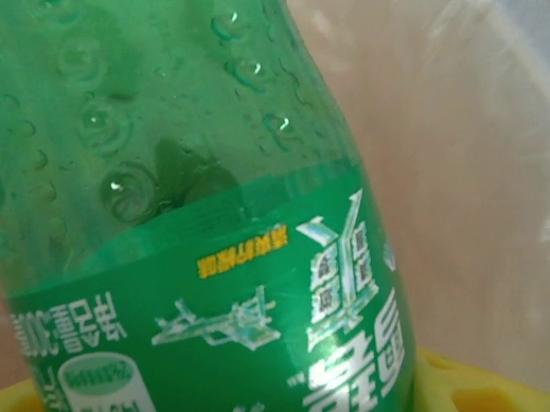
For this image, determine the depth of point 428,388. No need to be exact. Reply in plain English. -> Point 428,388 sits about 0.07 meters away.
Which is the closer of the two, point 440,359 or point 544,45? Reply in plain English. -> Point 440,359 is closer to the camera.
Taking depth into account, what's the distance between point 24,410 and point 534,11? No need to be exact. Reply in plain English. -> About 0.72 meters, straight-line.
Would you say point 16,408 is behind point 534,11, depth-wise, from the camera's view? Yes or no? -> no
Work out how far point 24,410 is from the camera's viewpoint. No need to be exact. Reply in plain English. -> About 0.07 meters from the camera.
How far apart are point 16,408 and point 440,359 in real space, point to point? No need to be exact. Reply in plain English. -> Somewhere around 0.08 meters.
